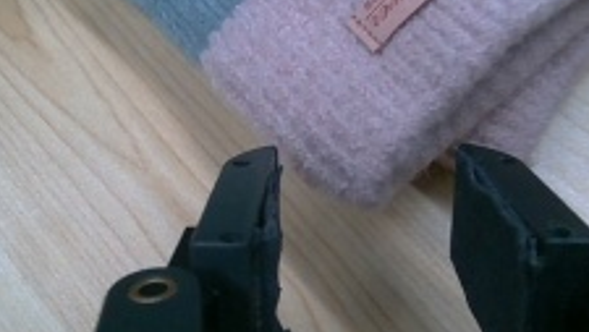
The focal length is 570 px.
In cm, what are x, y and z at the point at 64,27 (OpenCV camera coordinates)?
(-6.4, -3.9, 16.1)

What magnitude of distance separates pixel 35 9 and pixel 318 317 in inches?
4.62

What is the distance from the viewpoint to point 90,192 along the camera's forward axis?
14.4 cm

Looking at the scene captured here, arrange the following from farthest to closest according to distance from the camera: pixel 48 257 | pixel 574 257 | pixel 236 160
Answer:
pixel 48 257 > pixel 236 160 > pixel 574 257

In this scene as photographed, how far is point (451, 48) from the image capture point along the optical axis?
10.8 cm

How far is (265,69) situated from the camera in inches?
4.75

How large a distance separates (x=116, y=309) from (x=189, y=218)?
7.4 cm

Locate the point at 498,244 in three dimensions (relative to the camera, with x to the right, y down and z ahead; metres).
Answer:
(0.028, 0.011, 0.078)

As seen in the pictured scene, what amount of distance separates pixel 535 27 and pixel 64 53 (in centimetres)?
12.1

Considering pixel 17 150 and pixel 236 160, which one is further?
pixel 17 150

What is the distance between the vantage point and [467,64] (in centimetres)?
10.7

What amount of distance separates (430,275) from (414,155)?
0.106 feet

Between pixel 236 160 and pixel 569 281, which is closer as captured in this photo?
pixel 569 281

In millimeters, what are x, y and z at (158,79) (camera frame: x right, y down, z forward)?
(-36, -23, 152)

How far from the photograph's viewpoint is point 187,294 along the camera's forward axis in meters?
0.067

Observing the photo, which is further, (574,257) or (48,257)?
(48,257)

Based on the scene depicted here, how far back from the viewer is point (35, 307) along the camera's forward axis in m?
0.136

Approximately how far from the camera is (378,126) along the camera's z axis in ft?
0.366

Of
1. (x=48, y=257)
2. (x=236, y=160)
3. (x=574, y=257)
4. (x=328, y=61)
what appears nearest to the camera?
(x=574, y=257)

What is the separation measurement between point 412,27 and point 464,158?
1.27 inches

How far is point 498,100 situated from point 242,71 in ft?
0.181

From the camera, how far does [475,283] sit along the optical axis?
0.291ft

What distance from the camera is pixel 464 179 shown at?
0.298 ft
